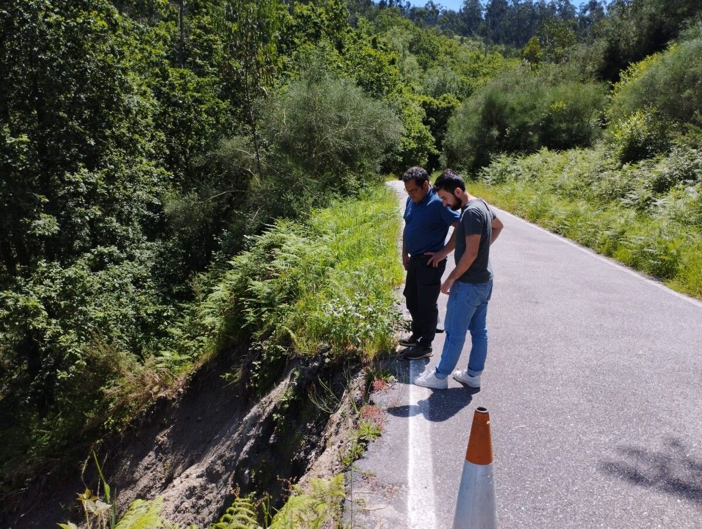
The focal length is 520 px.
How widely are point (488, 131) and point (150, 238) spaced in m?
25.6

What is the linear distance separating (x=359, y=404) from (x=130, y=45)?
1555cm

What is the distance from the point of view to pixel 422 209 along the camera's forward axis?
5.41 m

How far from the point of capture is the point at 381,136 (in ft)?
67.6

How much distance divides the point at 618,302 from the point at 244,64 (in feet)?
47.5

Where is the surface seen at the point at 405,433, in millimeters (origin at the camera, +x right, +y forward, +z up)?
(455, 4309, -1410)

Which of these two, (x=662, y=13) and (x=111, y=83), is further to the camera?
(x=662, y=13)

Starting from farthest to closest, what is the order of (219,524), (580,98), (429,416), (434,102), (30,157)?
(434,102) → (580,98) → (30,157) → (429,416) → (219,524)

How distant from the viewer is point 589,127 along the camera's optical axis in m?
30.4

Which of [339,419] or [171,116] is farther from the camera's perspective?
[171,116]

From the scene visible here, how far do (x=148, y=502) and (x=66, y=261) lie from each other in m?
11.7

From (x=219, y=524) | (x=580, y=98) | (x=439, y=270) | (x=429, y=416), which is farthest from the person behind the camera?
(x=580, y=98)

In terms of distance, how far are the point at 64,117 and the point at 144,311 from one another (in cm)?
544

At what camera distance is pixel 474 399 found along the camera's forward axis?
489 cm

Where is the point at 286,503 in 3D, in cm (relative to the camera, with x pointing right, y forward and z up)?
(-43, 351, -162)

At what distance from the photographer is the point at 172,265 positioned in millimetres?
18672

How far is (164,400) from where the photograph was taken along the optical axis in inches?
364

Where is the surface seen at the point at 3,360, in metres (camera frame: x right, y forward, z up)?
(-10.47, 15.58, -2.88)

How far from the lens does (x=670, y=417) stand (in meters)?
4.63

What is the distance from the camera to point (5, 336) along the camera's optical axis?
13.3 m

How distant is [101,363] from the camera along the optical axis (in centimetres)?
1086

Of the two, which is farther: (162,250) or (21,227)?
(162,250)

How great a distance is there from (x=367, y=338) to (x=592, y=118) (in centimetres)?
3050
